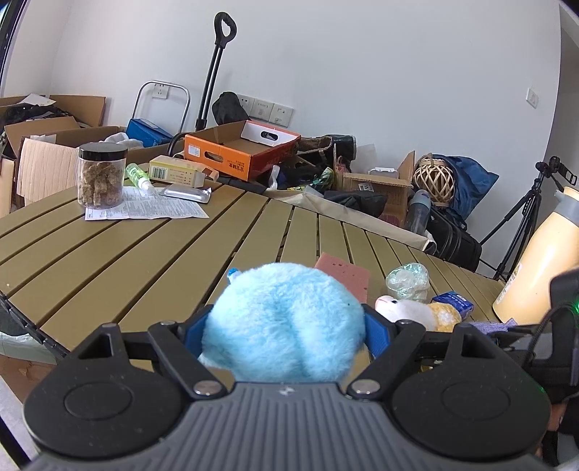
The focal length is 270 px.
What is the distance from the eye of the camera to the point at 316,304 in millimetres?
114

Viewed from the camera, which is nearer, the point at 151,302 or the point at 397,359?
the point at 397,359

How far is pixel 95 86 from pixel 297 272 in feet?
5.273

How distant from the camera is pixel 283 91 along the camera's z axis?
1.028 m

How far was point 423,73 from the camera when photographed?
92.4 centimetres

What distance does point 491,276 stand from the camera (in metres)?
1.119

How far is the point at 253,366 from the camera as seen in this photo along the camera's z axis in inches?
4.00

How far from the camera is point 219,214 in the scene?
0.470 m

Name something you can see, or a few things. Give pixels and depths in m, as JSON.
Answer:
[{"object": "printed paper", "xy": [145, 208], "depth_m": 0.397}, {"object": "yellow box", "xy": [179, 172], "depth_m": 0.521}, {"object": "fluffy light-blue plush toy", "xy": [282, 322], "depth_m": 0.108}, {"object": "slatted table", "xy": [145, 254], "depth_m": 0.295}, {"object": "foil pack", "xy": [186, 194], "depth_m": 0.484}]

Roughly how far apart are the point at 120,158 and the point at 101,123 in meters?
1.154

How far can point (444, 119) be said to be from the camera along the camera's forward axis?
3.248 ft

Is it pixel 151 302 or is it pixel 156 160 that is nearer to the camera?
pixel 151 302

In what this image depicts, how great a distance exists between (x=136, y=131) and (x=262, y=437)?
124.2cm

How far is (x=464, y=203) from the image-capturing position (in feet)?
3.029

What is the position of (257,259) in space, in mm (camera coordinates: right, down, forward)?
(-42, 24, 366)

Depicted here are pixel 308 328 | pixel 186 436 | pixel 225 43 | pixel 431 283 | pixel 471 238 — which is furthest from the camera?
pixel 471 238

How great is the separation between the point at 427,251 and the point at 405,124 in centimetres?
65.7

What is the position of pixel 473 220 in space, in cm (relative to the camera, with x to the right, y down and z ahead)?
(93.5, -10.9, 112.8)
